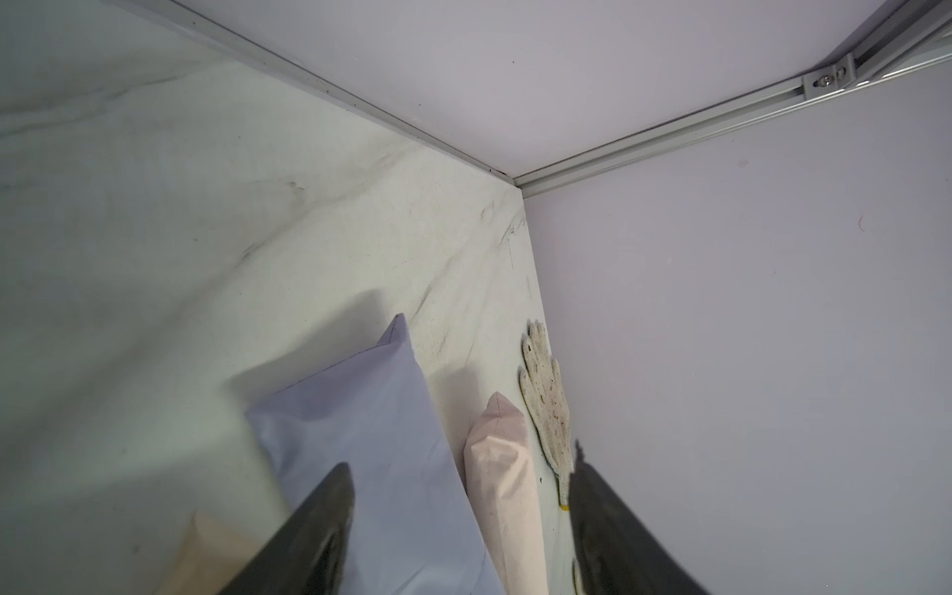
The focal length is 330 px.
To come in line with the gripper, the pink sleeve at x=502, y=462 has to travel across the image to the left.
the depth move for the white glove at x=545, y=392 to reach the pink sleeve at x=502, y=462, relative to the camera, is closer
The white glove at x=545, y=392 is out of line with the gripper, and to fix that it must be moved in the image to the left.
